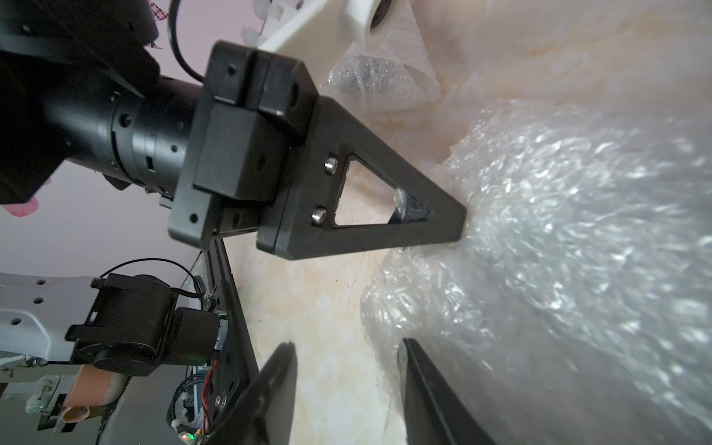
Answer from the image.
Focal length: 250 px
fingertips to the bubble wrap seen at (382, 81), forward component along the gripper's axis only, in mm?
Around 206 mm forward.

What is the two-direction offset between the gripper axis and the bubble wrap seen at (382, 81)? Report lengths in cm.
Shift 3.1 cm right and 8.8 cm up.

